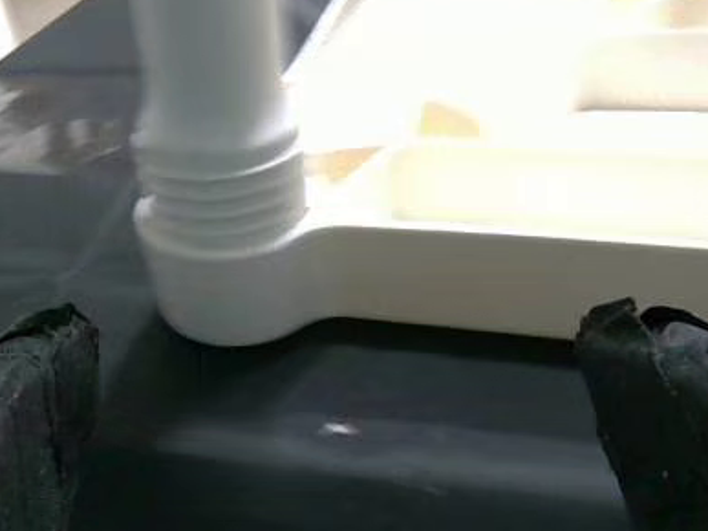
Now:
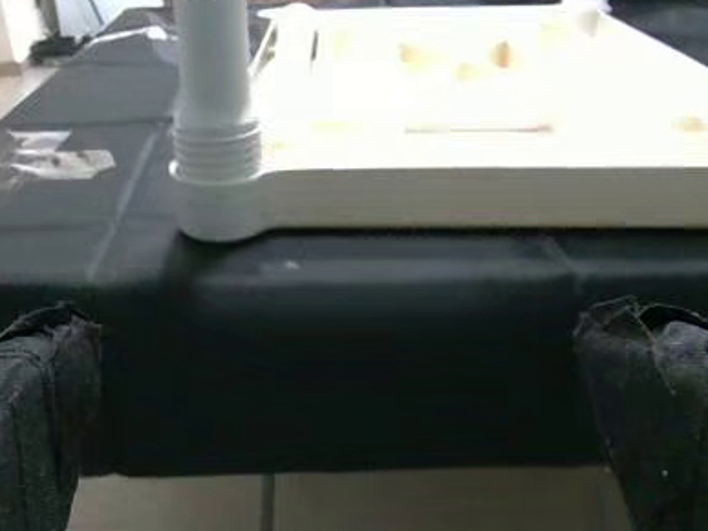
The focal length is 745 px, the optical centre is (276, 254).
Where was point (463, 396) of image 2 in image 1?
out of view
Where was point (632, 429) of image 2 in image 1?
on the gripper
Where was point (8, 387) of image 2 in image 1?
on the gripper
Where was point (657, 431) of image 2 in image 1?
on the gripper
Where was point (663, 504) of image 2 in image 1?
on the gripper
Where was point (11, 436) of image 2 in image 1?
on the gripper
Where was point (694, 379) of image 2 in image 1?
on the gripper
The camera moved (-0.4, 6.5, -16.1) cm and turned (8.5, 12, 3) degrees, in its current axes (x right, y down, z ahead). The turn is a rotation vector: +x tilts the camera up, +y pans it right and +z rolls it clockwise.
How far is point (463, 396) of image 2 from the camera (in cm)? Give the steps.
Same point in image 1: out of view, so can't triangulate
Estimated depth ≈ 31.5 cm
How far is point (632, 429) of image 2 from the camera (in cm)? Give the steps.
Same point in image 1: it moves with the camera, so can't triangulate
Estimated depth ≈ 8.8 cm
